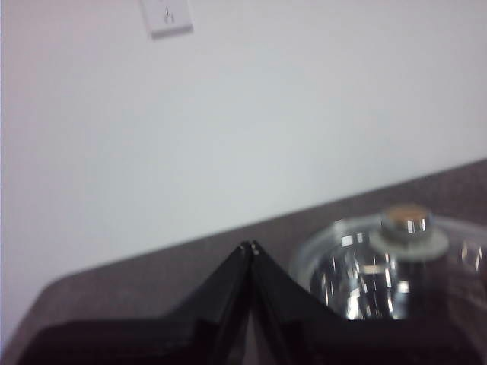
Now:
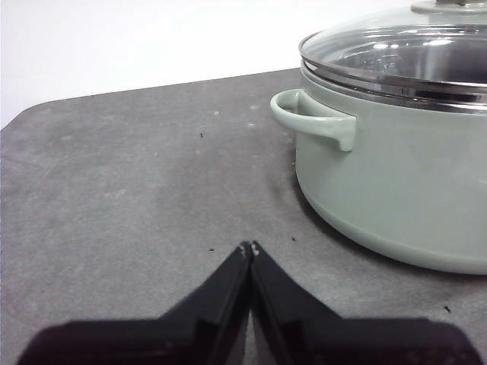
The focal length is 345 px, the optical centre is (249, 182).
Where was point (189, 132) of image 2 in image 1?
hidden
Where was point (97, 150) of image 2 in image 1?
hidden
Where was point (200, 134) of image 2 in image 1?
hidden
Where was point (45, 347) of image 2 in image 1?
on the gripper
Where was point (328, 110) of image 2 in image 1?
hidden
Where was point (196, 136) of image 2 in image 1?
hidden
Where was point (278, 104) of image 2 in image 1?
hidden
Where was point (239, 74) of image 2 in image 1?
[236, 226]
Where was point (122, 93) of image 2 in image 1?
[134, 260]
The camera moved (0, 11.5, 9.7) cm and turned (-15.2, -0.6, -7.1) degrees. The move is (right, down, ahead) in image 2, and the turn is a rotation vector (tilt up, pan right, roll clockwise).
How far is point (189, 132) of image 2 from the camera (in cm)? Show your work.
Same point in image 1: hidden, so can't triangulate
Estimated depth ≈ 51.8 cm
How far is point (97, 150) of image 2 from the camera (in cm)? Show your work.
Same point in image 1: hidden, so can't triangulate
Estimated depth ≈ 49.4 cm
